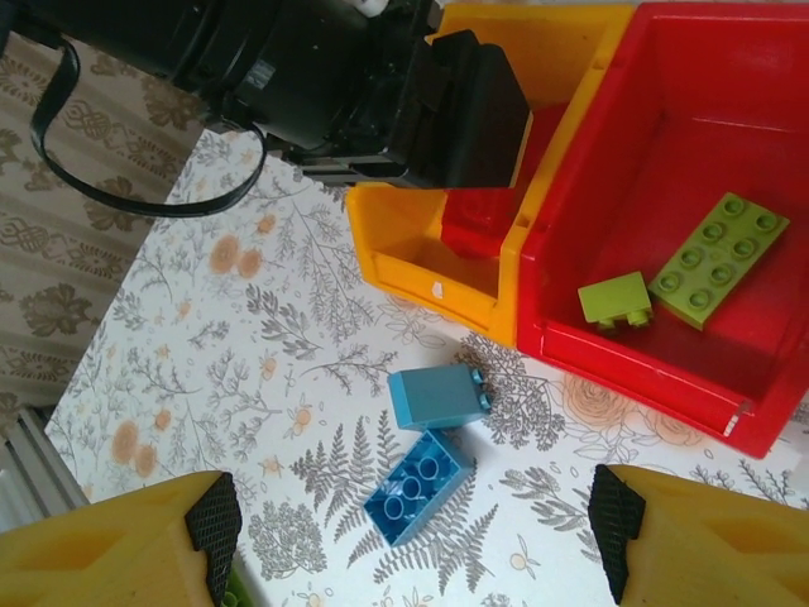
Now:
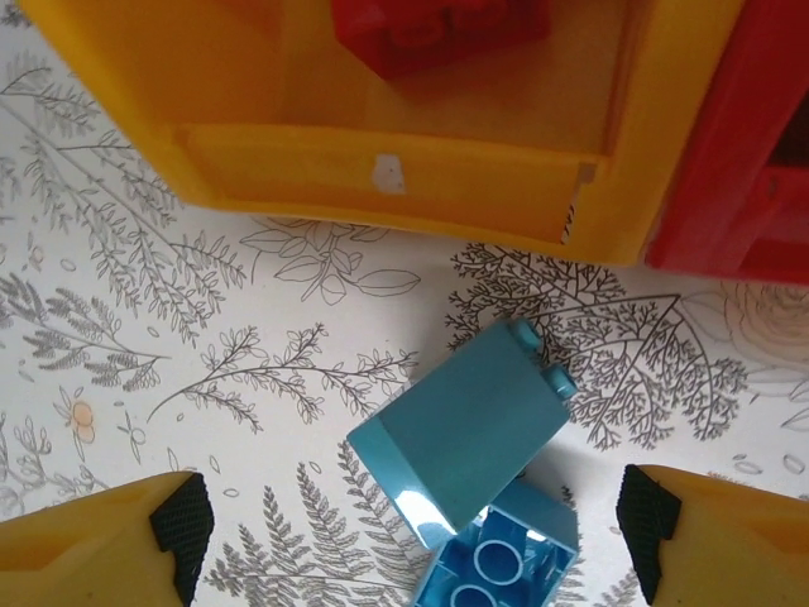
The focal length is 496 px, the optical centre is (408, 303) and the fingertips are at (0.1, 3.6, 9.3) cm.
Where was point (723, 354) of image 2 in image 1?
[558, 411]
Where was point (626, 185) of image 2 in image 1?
[502, 311]
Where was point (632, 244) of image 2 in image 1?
[508, 336]
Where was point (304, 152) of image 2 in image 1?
[412, 274]
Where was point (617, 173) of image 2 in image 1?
[499, 306]
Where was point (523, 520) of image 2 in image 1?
[445, 448]
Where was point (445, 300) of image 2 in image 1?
[452, 356]
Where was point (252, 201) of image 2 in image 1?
[388, 287]
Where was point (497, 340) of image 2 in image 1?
[460, 370]
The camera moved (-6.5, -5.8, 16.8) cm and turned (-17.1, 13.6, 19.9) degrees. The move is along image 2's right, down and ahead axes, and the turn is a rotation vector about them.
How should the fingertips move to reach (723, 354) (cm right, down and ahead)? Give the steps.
Same point in image 1: (558, 411)
Lens distortion: small
With the camera's turn undone = (558, 411) rotated by (17.1, -13.6, -19.9) degrees = (438, 227)
Parallax in x = 438 - 723 = -285 px
Pixels from centre = 438 - 408 = 30 px
Depth = (focal length * move right - pixels from centre * move ahead) / parallax = (496 * (-6.5) - 30 * 16.8) / (-285) = (-3224 - 504) / (-285) = -3728 / (-285) = 13.1 cm
Right of the camera: about 8.5 cm
Down from the camera: about 1.4 cm
From the fingertips = (right, down, depth) - fingertips = (8.5, 1.4, 13.1) - (0.1, 3.6, 9.3) = (8.4, -2.2, 3.8) cm
Between the fingers? no
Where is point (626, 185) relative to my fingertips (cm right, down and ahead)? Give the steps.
Same point in image 1: (502, 311)
Lens distortion: small
With the camera's turn undone = (502, 311) rotated by (17.1, -13.6, -19.9) degrees = (357, 149)
Parallax in x = 357 - 626 = -269 px
Pixels from centre = 357 - 408 = -51 px
Depth = (focal length * move right - pixels from centre * move ahead) / parallax = (496 * (-6.5) - (-51) * 16.8) / (-269) = (-3224 - (-856.8)) / (-269) = -2367.2 / (-269) = 8.8 cm
Right of the camera = (x - centre x) * depth / focal length = (626 - 408) * 8.8 / 496 = 3.9 cm
Down from the camera = (y - centre y) * depth / focal length = (185 - 303) * 8.8 / 496 = -2.1 cm
From the fingertips = (right, down, depth) - fingertips = (3.9, -2.1, 8.8) - (0.1, 3.6, 9.3) = (3.8, -5.7, -0.5) cm
Between the fingers? no
